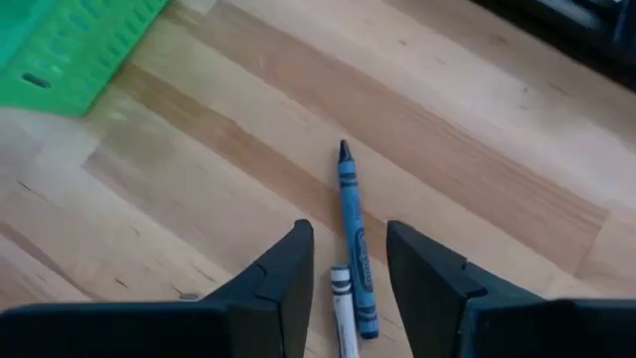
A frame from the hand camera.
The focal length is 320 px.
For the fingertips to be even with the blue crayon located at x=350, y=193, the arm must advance 0.044 metres.
